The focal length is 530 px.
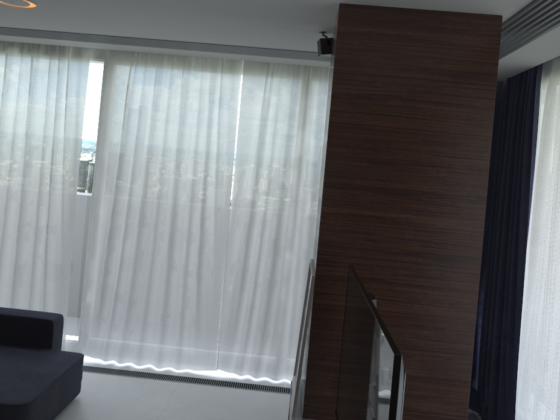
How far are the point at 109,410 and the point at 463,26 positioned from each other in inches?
127

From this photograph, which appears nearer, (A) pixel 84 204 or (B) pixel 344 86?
(B) pixel 344 86

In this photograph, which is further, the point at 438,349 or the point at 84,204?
the point at 84,204

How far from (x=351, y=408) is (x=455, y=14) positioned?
6.08 ft

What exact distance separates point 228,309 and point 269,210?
2.88 feet

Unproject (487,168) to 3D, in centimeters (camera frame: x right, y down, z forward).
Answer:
(101, -20, 258)

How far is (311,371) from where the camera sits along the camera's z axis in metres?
2.69

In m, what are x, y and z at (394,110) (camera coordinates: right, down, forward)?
(0.56, -0.49, 2.58)

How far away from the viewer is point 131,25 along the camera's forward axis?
11.0ft

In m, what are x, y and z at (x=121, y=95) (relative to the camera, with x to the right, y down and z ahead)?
(-1.31, -0.95, 4.32)

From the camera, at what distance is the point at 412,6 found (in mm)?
2516

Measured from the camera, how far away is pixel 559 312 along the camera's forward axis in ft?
10.7

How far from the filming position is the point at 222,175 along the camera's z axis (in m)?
4.34

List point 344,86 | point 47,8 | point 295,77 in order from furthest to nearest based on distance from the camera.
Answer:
point 295,77 > point 47,8 > point 344,86

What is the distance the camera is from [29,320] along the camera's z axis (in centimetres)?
385

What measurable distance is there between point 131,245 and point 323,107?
194cm

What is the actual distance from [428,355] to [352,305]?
0.65 meters

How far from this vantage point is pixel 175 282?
4415 millimetres

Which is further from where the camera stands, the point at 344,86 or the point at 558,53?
the point at 558,53

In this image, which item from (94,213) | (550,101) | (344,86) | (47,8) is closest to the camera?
(344,86)

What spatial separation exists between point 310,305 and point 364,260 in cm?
34

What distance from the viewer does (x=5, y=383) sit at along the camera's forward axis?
3.23 m

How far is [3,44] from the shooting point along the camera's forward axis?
4.38 metres
